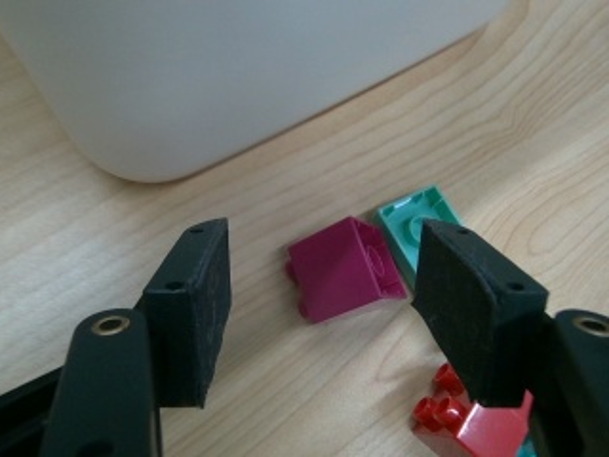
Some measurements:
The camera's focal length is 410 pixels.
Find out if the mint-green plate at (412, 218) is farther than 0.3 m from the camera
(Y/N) N
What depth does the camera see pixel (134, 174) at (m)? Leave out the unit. 0.15
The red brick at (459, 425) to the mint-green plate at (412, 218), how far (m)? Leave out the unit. 0.08
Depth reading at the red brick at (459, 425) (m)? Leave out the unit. 0.13
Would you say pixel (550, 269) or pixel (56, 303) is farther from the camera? pixel (550, 269)
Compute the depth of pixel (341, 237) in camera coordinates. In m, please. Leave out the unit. 0.15
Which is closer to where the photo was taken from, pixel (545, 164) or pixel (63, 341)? pixel (63, 341)
